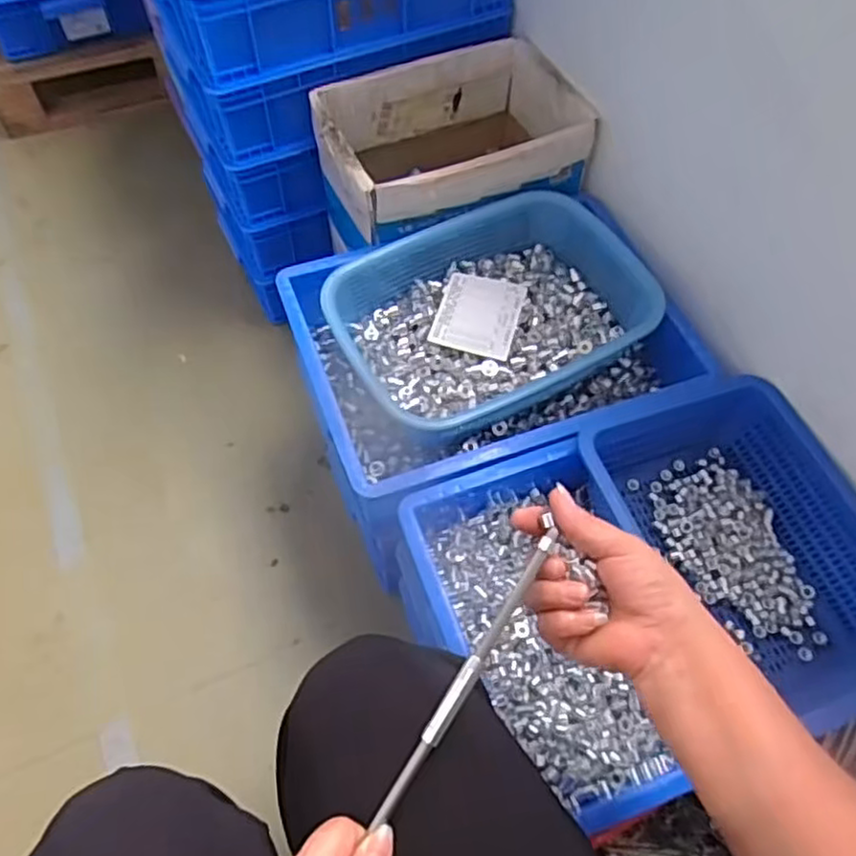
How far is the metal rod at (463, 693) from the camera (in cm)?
42.2
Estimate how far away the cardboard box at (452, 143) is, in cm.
87.8
